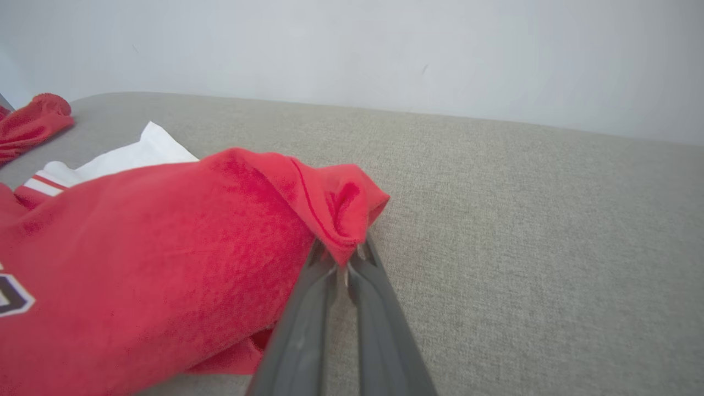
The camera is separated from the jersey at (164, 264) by 10 cm.
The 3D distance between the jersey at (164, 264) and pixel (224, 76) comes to 53 cm.
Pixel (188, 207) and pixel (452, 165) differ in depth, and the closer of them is pixel (188, 207).
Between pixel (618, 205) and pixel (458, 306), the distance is 14 cm.
